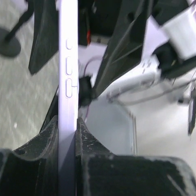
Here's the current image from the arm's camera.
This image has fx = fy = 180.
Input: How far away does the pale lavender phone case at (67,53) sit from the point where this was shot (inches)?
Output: 4 inches.
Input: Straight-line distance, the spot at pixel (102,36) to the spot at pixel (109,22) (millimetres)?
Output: 23 millimetres.
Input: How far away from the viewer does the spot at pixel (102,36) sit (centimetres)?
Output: 24 centimetres.
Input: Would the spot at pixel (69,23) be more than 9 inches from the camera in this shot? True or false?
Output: False.
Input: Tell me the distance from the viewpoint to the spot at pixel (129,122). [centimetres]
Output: 104 centimetres.
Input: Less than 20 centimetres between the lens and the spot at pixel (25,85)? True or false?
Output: False.
